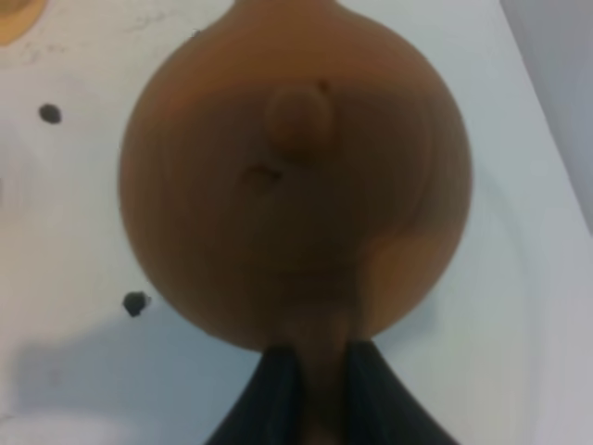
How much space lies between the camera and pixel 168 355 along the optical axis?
226mm

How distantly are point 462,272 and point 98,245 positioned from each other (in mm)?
199

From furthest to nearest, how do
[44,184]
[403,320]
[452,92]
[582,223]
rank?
[582,223], [452,92], [403,320], [44,184]

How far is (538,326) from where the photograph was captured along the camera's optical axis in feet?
1.138

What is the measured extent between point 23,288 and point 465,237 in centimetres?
22.8

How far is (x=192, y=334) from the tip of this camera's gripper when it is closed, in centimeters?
12.2

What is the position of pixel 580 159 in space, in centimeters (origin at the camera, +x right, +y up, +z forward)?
(18.8, 4.3, 37.0)

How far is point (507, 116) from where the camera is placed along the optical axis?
34.8 centimetres

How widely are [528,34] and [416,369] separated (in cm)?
22.2

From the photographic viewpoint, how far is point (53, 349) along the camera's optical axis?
20.5 centimetres

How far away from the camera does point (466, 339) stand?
1.029 feet

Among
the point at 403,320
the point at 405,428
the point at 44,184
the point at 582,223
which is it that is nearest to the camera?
the point at 405,428

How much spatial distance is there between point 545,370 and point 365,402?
29.9 cm

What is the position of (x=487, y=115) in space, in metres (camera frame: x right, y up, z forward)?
(0.117, 0.067, 0.340)

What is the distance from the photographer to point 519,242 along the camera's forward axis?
34.5 cm

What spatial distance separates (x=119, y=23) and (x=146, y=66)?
0.019 meters

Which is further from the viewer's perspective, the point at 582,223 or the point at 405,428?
the point at 582,223

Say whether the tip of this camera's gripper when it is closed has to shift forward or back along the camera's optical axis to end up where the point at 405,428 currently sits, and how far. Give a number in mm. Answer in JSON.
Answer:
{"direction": "back", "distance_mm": 37}

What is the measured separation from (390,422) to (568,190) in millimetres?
338

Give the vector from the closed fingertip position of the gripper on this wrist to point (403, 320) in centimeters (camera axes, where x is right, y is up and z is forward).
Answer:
(5.2, -1.9, 17.1)

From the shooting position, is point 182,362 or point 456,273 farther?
point 456,273

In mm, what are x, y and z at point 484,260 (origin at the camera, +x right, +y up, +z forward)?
(111, -20, 328)

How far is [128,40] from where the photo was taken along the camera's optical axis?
0.753ft

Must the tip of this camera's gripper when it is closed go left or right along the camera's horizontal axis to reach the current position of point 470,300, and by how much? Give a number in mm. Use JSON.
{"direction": "right", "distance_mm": 95}

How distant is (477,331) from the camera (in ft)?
1.046

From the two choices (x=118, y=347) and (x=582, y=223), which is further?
(x=582, y=223)

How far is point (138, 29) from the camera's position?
23.2 centimetres
